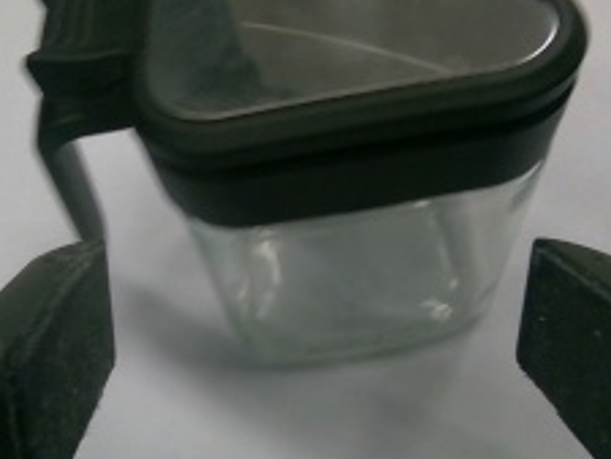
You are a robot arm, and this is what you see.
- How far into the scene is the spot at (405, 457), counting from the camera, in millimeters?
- It's about 142 millimeters away.
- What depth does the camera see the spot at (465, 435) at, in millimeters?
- 143 millimeters.
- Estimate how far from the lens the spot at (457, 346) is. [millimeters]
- Depth: 156 millimeters.
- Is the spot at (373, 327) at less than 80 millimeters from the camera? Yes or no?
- No.
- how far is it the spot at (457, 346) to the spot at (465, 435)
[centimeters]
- roughly 2.3 centimeters
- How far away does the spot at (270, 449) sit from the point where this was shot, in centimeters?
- 14.6 centimeters from the camera.
